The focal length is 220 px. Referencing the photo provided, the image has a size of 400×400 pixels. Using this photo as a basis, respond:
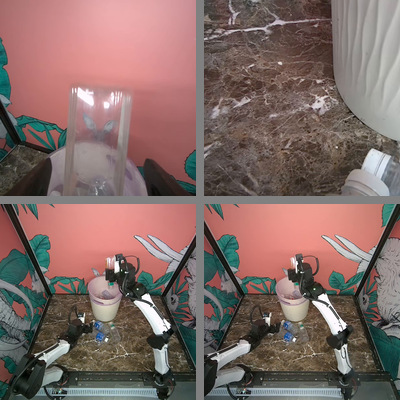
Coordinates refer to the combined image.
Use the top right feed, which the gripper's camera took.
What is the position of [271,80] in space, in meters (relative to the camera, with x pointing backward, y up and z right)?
(-0.308, 0.021, -0.036)

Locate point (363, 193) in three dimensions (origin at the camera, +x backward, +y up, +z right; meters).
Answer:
(-0.171, -0.072, 0.049)

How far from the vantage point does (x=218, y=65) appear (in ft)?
1.075

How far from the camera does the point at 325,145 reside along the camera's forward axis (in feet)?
0.813

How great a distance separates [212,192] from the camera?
0.757ft

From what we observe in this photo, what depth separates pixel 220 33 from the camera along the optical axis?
0.364m

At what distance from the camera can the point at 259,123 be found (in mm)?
272

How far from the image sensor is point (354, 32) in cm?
18.4

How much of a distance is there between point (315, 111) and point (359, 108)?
0.185ft

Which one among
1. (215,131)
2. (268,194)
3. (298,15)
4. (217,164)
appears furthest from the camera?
(298,15)

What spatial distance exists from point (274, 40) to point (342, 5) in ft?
0.595

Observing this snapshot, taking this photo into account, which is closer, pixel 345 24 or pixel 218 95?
pixel 345 24

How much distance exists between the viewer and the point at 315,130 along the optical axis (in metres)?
0.260

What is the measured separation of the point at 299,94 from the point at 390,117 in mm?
122

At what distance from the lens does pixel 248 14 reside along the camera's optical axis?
1.278ft

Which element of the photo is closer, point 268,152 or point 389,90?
point 389,90

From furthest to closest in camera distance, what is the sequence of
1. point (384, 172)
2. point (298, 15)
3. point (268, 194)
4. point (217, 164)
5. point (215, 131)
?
point (298, 15), point (215, 131), point (217, 164), point (268, 194), point (384, 172)

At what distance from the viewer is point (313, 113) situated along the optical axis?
27.3 cm

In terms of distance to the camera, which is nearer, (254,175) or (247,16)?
(254,175)

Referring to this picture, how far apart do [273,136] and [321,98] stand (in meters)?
0.072

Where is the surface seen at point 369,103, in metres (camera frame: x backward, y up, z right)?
(-0.222, -0.005, 0.069)

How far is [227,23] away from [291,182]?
0.253 metres

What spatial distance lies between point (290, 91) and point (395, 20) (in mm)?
176
